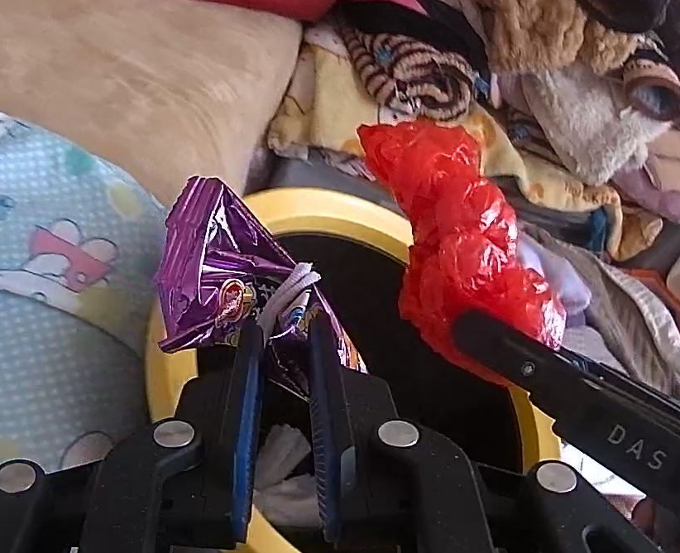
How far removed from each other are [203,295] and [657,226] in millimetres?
991

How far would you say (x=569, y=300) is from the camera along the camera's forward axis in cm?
62.3

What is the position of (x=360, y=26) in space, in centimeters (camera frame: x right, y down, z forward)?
(4.1, -40.3, 75.9)

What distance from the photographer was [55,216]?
0.27 metres

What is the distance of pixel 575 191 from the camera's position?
0.84m

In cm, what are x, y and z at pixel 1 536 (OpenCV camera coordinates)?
(-4.4, 3.8, 5.2)

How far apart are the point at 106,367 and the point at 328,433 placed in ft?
0.66

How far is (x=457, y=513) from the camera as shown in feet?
0.21

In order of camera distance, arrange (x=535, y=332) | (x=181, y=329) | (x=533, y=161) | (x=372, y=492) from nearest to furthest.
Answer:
(x=372, y=492), (x=181, y=329), (x=535, y=332), (x=533, y=161)

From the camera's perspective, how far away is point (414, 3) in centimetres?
72.3

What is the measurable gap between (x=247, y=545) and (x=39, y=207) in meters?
0.23

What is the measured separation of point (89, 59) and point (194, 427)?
0.47 meters

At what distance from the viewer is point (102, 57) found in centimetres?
43.3

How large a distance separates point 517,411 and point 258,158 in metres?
0.62

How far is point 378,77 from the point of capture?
0.74 metres

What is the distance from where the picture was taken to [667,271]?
0.88 metres

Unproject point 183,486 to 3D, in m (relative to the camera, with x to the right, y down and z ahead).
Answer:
(-0.023, 0.033, 0.071)

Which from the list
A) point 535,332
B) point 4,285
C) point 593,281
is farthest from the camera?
point 593,281

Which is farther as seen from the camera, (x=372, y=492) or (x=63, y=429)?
(x=63, y=429)

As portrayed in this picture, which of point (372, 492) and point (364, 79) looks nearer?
point (372, 492)

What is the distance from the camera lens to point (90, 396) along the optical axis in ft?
0.75

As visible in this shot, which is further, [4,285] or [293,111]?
[293,111]

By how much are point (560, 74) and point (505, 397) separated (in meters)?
0.60
